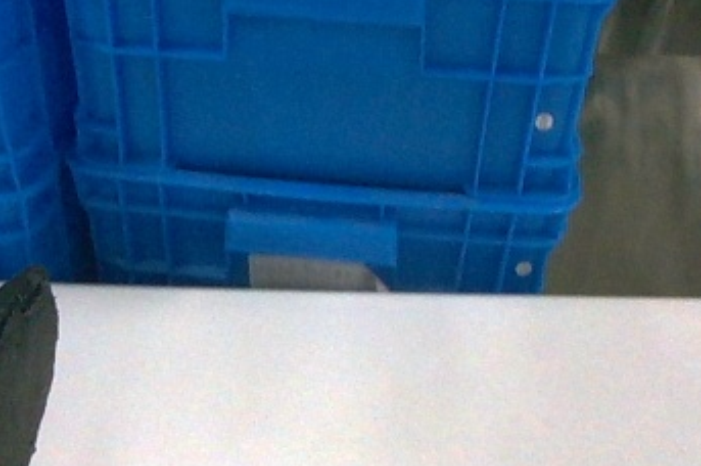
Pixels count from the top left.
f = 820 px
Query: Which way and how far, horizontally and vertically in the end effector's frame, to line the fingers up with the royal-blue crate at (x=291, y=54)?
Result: Left by 3.1 centimetres and down by 12.5 centimetres
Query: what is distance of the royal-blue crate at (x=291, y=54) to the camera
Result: About 44.7 centimetres
